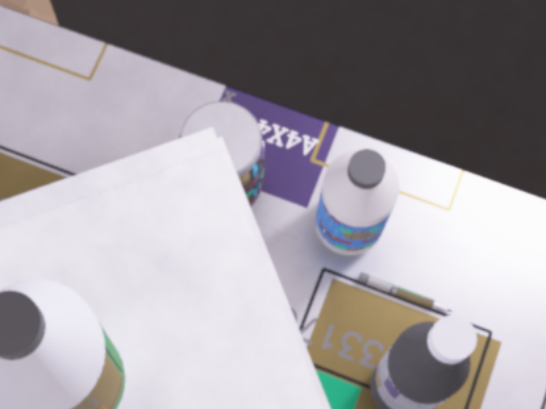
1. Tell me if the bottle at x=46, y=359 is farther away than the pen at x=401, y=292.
Nope
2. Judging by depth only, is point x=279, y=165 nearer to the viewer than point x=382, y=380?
Nope
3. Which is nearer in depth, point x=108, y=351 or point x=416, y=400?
Point x=108, y=351
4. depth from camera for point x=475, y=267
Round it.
97 cm
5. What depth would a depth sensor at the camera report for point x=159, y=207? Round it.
69 cm
